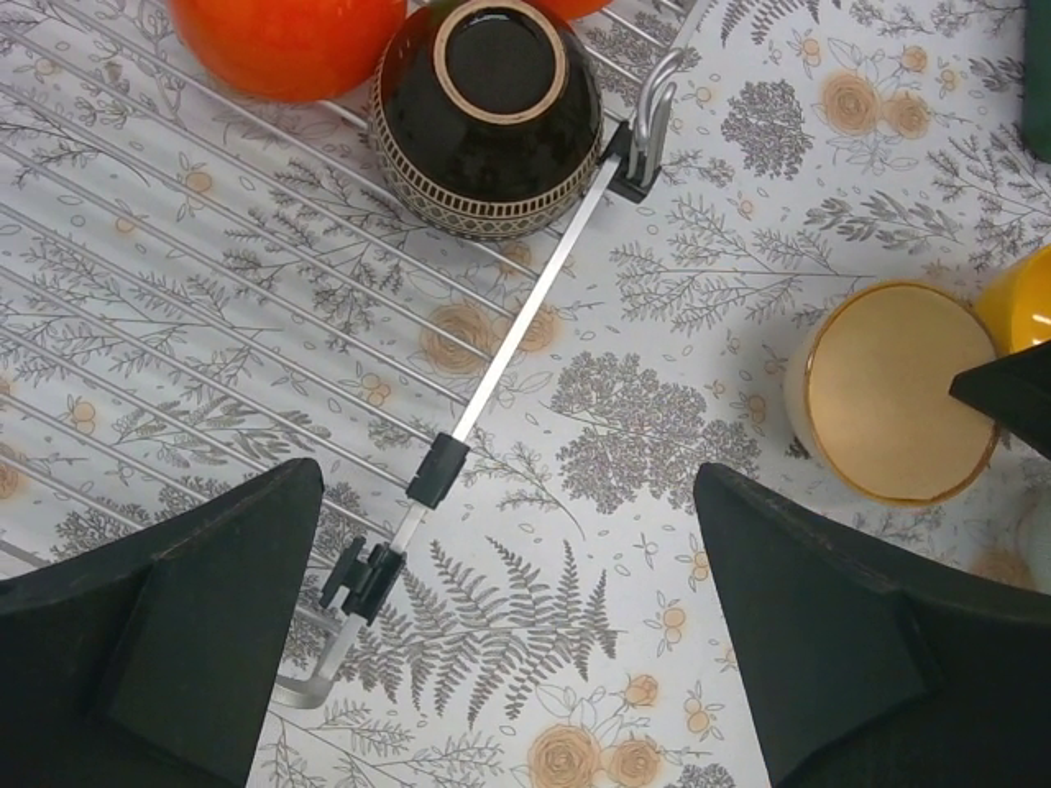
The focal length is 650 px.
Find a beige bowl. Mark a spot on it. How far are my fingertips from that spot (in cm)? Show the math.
Where the fingertips would meet: at (506, 478), depth ~ 14.9 cm
Beige bowl: at (874, 411), depth ~ 33.2 cm
Forward = object depth - fingertip depth = 33.2 - 14.9 = 18.3 cm
Right of the fingertips ~ 18.9 cm
Down from the fingertips ~ -1.2 cm
Total distance = sqrt(forward**2 + right**2 + down**2) = sqrt(18.3**2 + 18.9**2 + (-1.2)**2) = 26.3 cm
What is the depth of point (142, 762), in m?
0.083
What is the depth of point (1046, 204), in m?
0.416
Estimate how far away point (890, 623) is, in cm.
7.2
